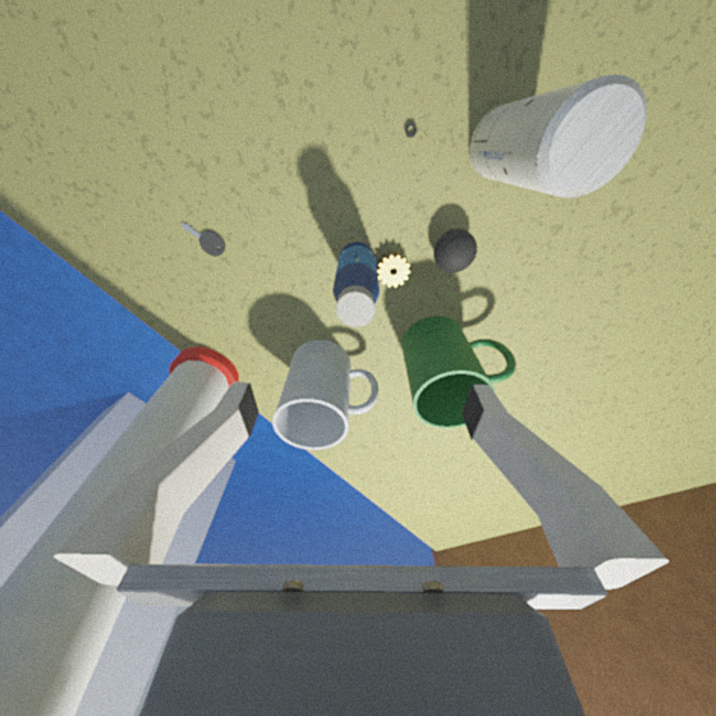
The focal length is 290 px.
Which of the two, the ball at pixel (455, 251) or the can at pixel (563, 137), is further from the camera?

the ball

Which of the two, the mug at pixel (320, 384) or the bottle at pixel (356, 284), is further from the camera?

the mug

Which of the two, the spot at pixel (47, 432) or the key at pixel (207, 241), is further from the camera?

the spot at pixel (47, 432)

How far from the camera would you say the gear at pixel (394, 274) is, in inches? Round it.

roughly 13 in

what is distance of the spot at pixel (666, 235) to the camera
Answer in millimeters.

roughly 306 mm

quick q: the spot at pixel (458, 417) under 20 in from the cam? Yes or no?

yes

